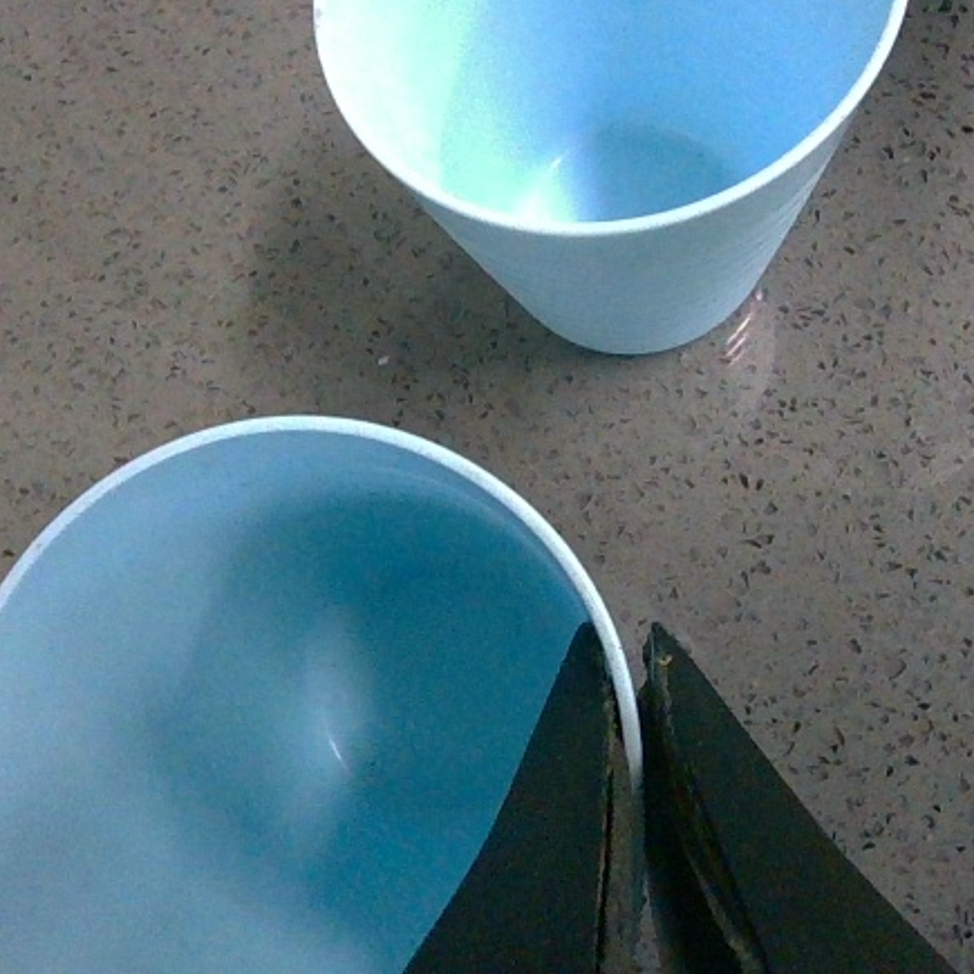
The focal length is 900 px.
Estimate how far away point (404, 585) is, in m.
0.156
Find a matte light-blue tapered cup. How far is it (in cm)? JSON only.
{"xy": [610, 88], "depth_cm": 18.3}
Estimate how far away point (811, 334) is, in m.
0.186
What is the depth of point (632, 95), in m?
0.186
